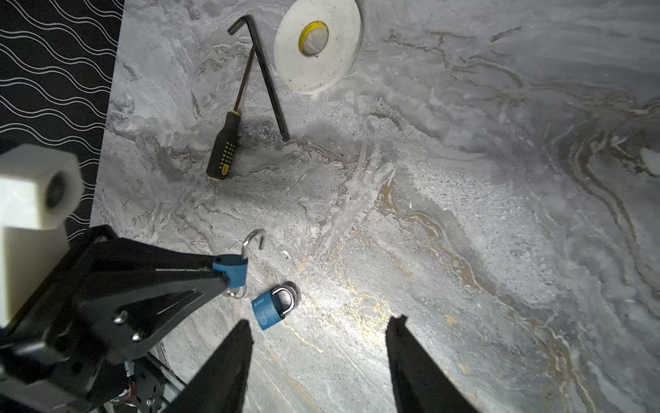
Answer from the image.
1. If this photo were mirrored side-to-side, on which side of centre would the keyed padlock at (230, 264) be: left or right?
right
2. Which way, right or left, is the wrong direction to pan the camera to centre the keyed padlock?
right
